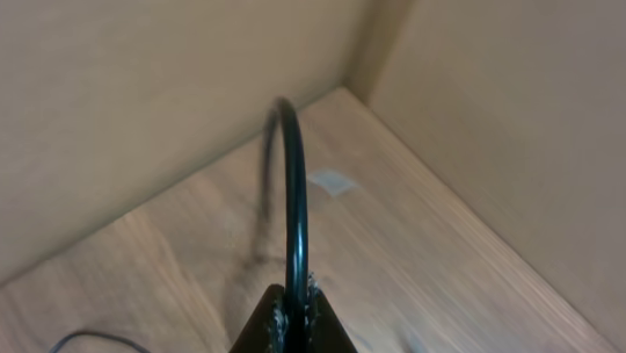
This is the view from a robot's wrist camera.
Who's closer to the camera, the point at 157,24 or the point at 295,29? The point at 157,24
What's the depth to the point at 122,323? 42.7 centimeters
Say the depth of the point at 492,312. 50.4 centimeters
